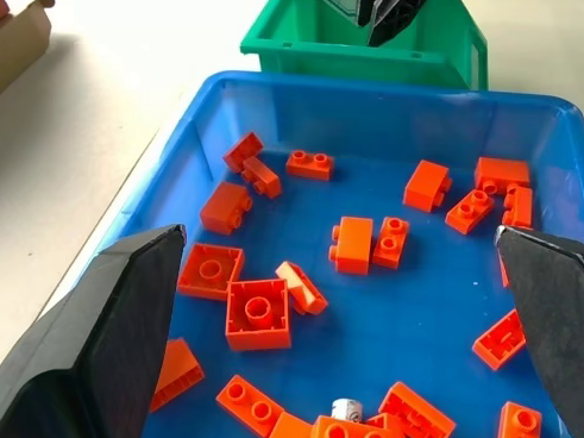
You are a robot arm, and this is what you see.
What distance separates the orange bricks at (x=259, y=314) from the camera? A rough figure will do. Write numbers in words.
twenty-four centimetres
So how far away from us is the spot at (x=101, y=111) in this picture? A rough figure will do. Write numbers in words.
forty centimetres
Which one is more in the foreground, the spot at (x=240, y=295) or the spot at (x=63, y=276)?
the spot at (x=240, y=295)
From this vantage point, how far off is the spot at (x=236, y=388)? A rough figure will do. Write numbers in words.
twenty-one centimetres
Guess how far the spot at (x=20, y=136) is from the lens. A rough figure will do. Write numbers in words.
thirty-eight centimetres
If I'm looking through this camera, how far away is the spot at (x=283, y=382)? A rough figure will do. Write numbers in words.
twenty-two centimetres
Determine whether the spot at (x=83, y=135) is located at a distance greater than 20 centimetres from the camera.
yes
